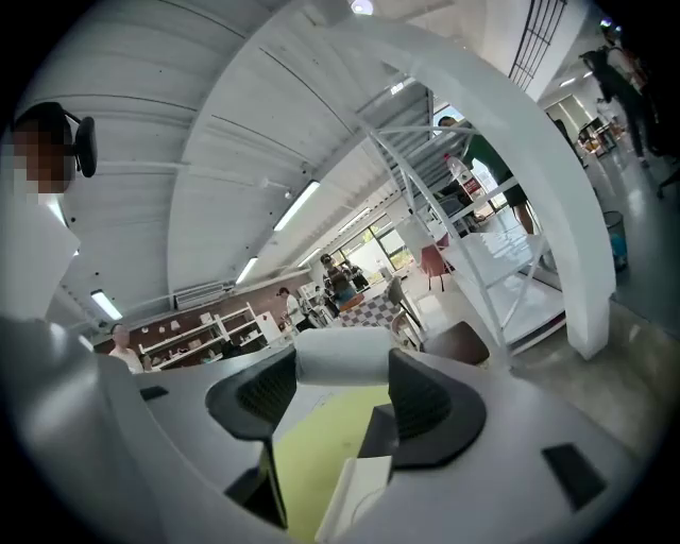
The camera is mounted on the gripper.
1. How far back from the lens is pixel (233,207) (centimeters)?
222.4 cm
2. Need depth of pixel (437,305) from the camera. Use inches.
92.7 in
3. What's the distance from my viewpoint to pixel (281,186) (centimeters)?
210.3 cm
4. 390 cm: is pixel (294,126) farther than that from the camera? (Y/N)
N
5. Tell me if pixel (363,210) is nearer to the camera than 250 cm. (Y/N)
N
